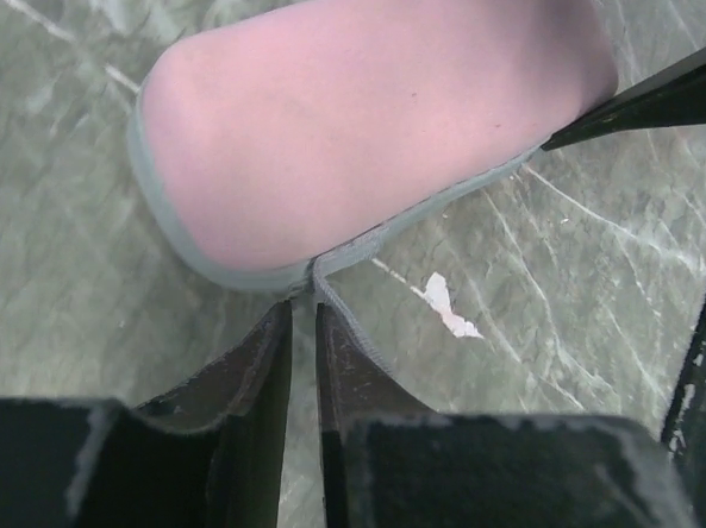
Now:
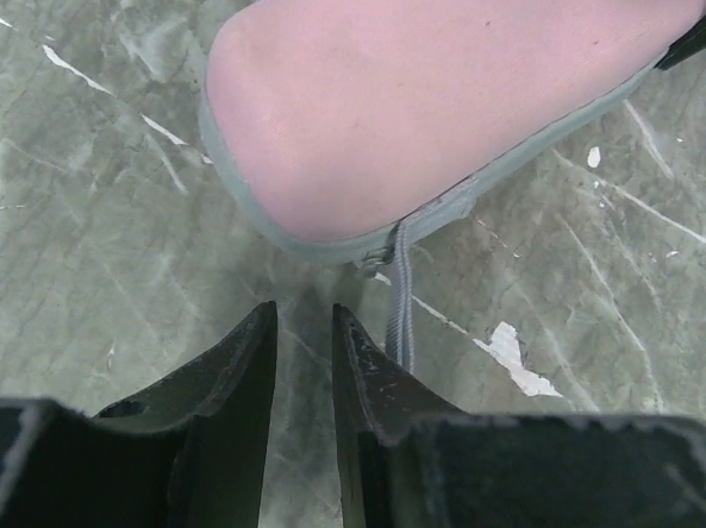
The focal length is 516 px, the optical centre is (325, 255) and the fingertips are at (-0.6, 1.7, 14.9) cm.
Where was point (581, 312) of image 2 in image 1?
[497, 266]
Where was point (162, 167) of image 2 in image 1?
[125, 116]
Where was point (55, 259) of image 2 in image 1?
[11, 199]
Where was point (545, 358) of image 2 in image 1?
[470, 304]
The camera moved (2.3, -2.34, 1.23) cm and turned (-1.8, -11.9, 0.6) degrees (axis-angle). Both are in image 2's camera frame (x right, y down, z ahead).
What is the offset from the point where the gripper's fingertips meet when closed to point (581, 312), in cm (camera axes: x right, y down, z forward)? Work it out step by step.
Match in image 1: (497, 266)
Lens distortion: small
With the camera's turn undone = (497, 266) rotated by (1.8, 11.9, -0.6) degrees = (627, 247)
Parallax in y = 247 − 312 = -65 px
Pixels from centre = 247 − 255 = -8 px
Depth = (focal length × move down − pixels from centre × move ahead) / parallax = (516 × (-2.34) − (-8) × 1.23) / (-65) = (-1207.44 − (-9.84)) / (-65) = -1197.6 / (-65) = 18.4 cm
Right of the camera = (x − centre x) × depth / focal length = (581 − 325) × 18.4 / 516 = 9.1 cm
Down from the camera = (y − centre y) × depth / focal length = (312 − 255) × 18.4 / 516 = 2.0 cm
From the fingertips = (right, down, depth) − fingertips = (9.1, 2.0, 18.4) − (-0.6, 1.7, 14.9) = (9.7, 0.3, 3.5) cm
Would closing now pinch that exact spot? no
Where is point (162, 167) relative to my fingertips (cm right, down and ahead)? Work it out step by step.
Match in image 1: (125, 116)
Lens distortion: small
With the camera's turn undone = (125, 116) rotated by (1.8, 11.9, -0.6) degrees = (238, 108)
Parallax in x = 238 − 162 = 76 px
Pixels from centre = 238 − 325 = -87 px
Depth = (focal length × move right − pixels from centre × move ahead) / parallax = (516 × 2.3 − (-87) × 1.23) / 76 = (1186.8 − (-107.01)) / 76 = 1293.81 / 76 = 17.0 cm
Right of the camera = (x − centre x) × depth / focal length = (162 − 325) × 17.0 / 516 = -5.4 cm
Down from the camera = (y − centre y) × depth / focal length = (167 − 255) × 17.0 / 516 = -2.9 cm
From the fingertips = (right, down, depth) − fingertips = (-5.4, -2.9, 17.0) − (-0.6, 1.7, 14.9) = (-4.8, -4.6, 2.1) cm
Would closing now pinch that exact spot? no
